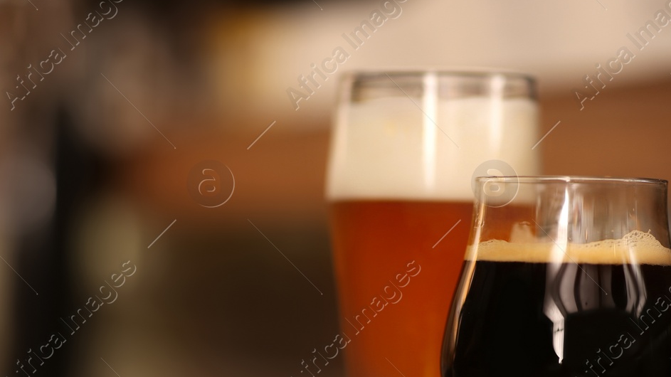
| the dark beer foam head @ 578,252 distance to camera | 25 in |
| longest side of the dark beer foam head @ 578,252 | 3 in |
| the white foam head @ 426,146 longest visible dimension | 3 in |
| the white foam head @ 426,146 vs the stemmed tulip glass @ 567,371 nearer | the stemmed tulip glass |
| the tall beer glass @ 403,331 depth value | 29 in |
